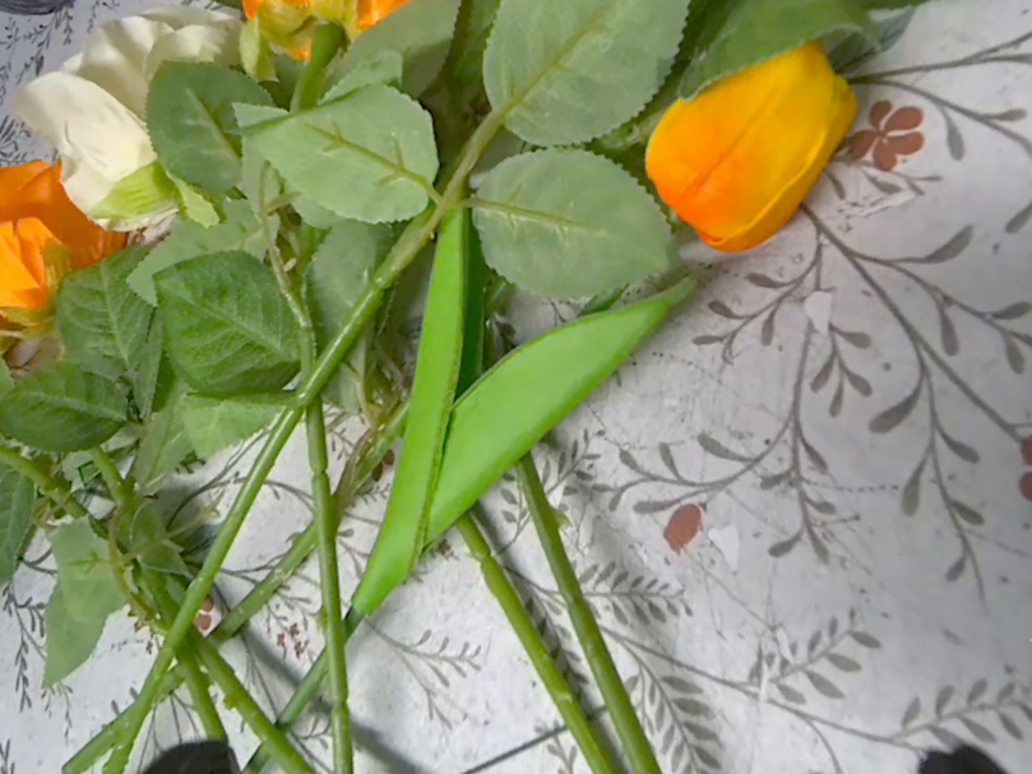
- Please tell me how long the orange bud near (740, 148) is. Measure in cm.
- 4.3 cm
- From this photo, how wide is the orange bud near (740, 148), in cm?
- 3.0 cm
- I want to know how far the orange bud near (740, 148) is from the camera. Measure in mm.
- 176 mm
